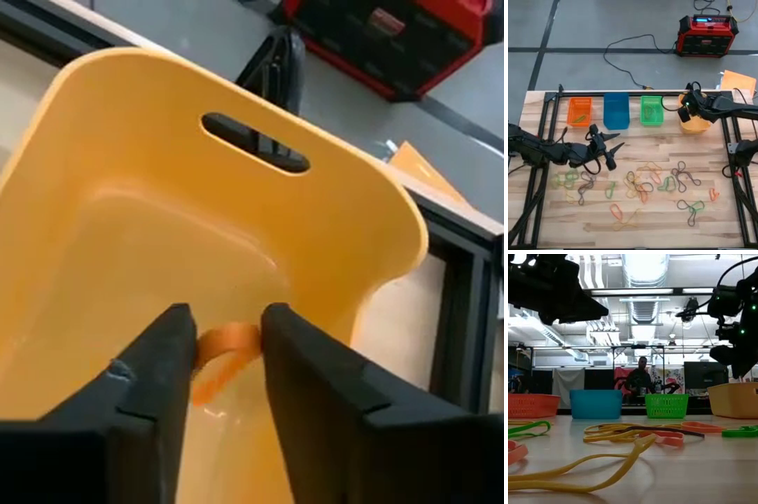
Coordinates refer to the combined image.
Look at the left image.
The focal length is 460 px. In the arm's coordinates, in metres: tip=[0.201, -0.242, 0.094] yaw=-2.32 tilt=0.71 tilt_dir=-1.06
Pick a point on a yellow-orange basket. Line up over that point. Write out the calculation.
Yellow-orange basket: pixel (111, 210)
Spot straight below the gripper: (235, 324)
Error right in the picture ≈ -0.024 m
Error up in the picture ≈ 0.067 m
Picture right, in the arm's axes = (cos(yaw), sin(yaw)) = (cos(-2.32), sin(-2.32)) = (-0.681, -0.732)
Picture up, in the arm's axes = (-sin(yaw), cos(yaw)) = (0.732, -0.681)
Move = error right * picture right + error up * picture up = -0.024 * (-0.681, -0.732) + 0.067 * (0.732, -0.681) = (0.065, -0.028) m
Target = tip + move = (0.201, -0.242) + (0.065, -0.028) = (0.266, -0.270) m
Length of the move = sqrt(0.065^2 + (-0.028)^2) = 0.071 m
Lined up before the move (within 0.02 m)? 0.071 >= 0.02, so no
